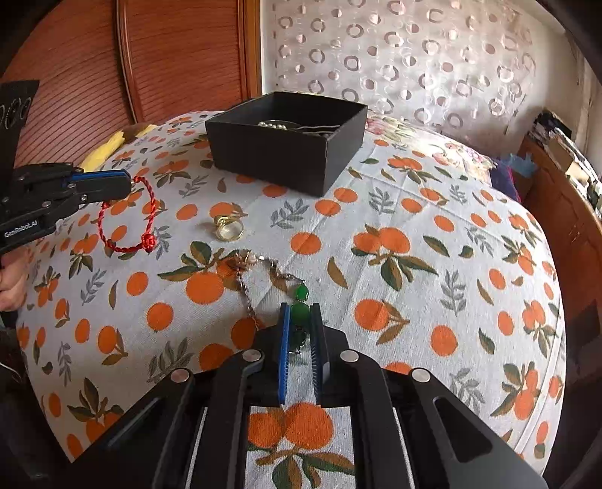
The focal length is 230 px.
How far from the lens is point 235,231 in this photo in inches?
6.76

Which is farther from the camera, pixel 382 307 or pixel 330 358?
pixel 382 307

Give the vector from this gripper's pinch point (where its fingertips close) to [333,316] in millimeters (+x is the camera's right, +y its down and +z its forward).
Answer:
(19, 0, 2)

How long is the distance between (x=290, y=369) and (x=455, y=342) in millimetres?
105

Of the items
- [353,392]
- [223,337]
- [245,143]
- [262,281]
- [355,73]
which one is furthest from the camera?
[355,73]

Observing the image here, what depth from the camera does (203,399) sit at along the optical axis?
0.211 ft

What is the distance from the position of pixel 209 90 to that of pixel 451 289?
50.15 inches

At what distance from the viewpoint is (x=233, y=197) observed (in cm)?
19.7

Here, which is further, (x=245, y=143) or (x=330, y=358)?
(x=245, y=143)

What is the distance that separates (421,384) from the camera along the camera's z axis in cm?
6.1

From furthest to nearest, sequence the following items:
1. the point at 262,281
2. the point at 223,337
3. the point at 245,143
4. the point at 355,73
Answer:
the point at 355,73 > the point at 245,143 > the point at 262,281 > the point at 223,337

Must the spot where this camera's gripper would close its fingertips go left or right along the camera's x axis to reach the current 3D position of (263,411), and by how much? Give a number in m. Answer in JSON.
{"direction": "left", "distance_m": 0.019}

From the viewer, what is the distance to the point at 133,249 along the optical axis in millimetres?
149

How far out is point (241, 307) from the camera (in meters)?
0.134

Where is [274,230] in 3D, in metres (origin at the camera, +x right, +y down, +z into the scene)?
(-0.019, -0.018, 0.173)

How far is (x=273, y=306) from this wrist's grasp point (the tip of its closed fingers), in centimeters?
1.9

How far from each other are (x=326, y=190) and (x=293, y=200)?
1.16 inches

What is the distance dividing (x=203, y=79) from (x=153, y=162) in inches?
37.96

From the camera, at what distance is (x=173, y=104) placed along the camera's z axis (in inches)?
29.89

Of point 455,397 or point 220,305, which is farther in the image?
point 220,305

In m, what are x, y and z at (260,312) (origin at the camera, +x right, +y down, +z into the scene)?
(-0.023, 0.034, 0.132)

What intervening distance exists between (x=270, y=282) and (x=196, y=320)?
0.173 feet

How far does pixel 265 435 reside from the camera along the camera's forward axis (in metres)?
0.089

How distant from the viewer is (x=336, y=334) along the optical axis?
9.5 centimetres

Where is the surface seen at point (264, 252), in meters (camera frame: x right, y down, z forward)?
(-0.024, -0.001, 0.160)

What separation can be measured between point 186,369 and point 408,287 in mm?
136

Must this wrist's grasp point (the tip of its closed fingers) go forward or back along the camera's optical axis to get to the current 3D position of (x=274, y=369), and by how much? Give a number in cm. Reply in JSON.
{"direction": "back", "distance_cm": 5.3}
